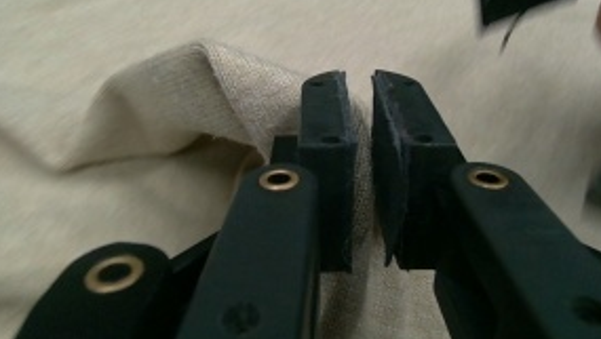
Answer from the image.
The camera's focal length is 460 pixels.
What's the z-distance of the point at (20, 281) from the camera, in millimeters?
163
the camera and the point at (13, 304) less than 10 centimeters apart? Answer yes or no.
no
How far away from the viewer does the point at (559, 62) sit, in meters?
0.254
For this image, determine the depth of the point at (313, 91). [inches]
4.4
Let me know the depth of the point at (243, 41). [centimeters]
24.1
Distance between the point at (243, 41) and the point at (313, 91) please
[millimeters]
142
